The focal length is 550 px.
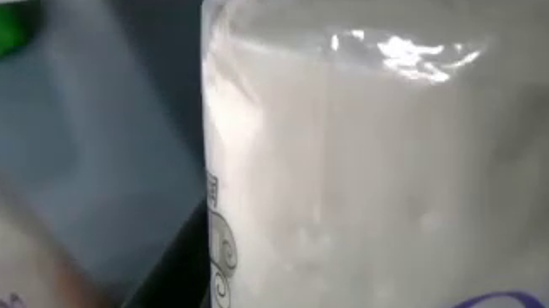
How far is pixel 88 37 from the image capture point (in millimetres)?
532

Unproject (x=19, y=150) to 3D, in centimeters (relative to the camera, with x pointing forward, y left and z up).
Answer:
(43.0, 17.8, 0.2)

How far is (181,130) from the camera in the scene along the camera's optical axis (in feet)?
1.389

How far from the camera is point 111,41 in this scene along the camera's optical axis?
0.523m

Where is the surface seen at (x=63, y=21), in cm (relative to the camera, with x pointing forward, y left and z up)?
(55.6, 19.1, 12.3)

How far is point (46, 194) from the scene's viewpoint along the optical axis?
39.5cm

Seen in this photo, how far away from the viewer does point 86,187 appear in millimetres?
396

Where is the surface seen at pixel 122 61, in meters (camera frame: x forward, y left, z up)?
(0.497, 0.125, 0.078)

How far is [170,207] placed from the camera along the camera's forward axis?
0.372 m

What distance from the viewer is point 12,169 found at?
0.416 metres

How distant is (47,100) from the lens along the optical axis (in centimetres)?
46.9

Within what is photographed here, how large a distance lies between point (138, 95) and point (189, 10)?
12.2 centimetres

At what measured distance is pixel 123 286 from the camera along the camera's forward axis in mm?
334
